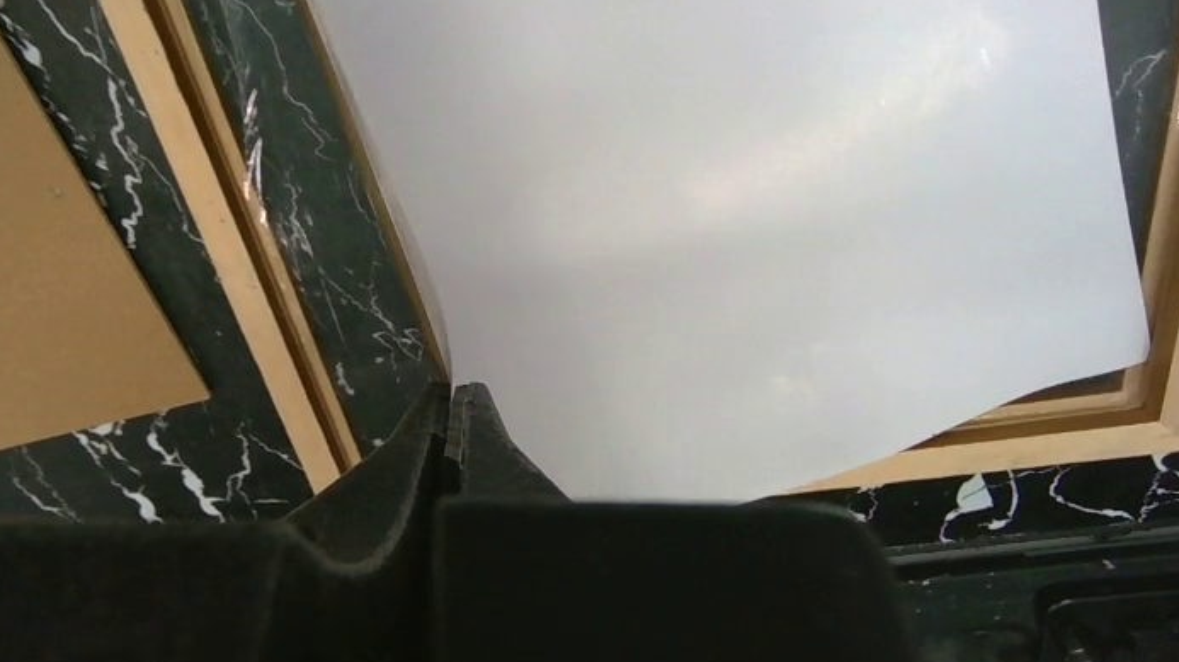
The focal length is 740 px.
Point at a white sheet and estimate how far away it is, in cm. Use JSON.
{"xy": [722, 188], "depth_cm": 25.0}
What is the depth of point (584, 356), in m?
0.285
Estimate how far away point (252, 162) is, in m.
0.264
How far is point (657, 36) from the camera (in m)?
0.231
